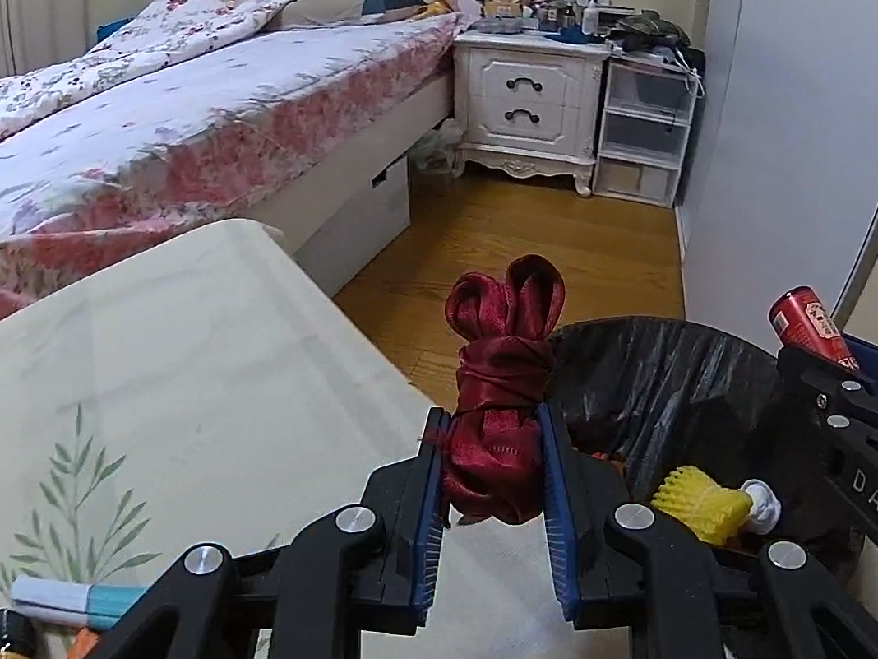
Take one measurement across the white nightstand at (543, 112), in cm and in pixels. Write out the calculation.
Real span ≈ 51.4 cm
Edge pixels: (454, 100), (597, 120)
Span in pixels = √((597 − 454)² + (120 − 100)²) = 144 px
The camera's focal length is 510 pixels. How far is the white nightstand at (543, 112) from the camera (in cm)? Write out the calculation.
Distance from the camera = focal length × real span ÷ span in pixels = 510 × 51.4 ÷ 144 = 182.0 cm
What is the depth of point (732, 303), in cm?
89.4
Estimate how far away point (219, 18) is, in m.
1.629
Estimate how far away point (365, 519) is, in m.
0.075
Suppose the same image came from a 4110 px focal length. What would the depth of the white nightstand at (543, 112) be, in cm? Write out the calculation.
Distance from the camera = focal length × real span ÷ span in pixels = 4110 × 51.4 ÷ 144 = 1467.0 cm
